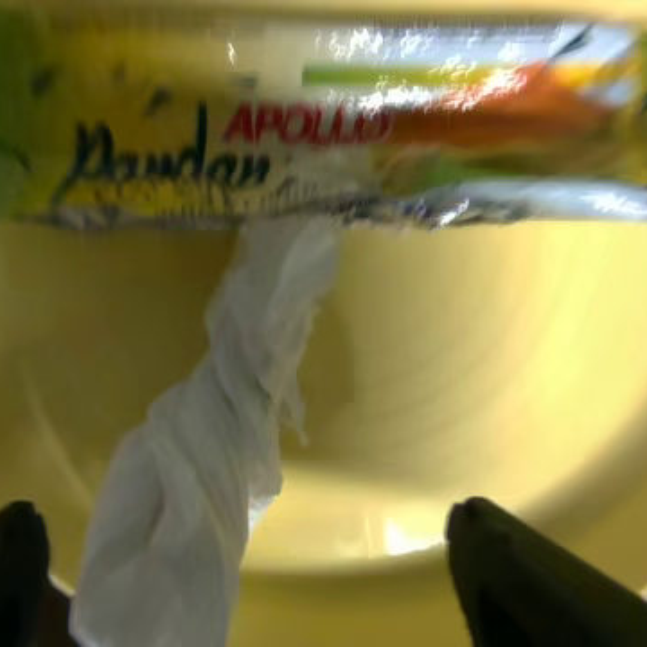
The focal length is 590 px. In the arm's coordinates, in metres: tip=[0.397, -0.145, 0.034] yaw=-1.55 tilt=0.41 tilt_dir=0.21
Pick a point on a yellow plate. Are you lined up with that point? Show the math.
Yellow plate: pixel (559, 367)
Going straight down, the gripper lands at: (243, 505)
Gap right in the picture ≈ 0.066 m
Gap up in the picture ≈ 0.023 m
Picture right, in the arm's axes = (cos(yaw), sin(yaw)) = (cos(-1.55), sin(-1.55)) = (0.021, -1.000)
Picture up, in the arm's axes = (-sin(yaw), cos(yaw)) = (1.000, 0.021)
Move = gap right × picture right + gap up × picture up = 0.066 × (0.021, -1.000) + 0.023 × (1.000, 0.021) = (0.024, -0.066) m
Target = tip + move = (0.397, -0.145) + (0.024, -0.066) = (0.421, -0.211) m
Distance to move = √(0.024² + (-0.066)²) = 0.070 m
Lined up (within 0.02 m)? 0.070 ≥ 0.02, so no
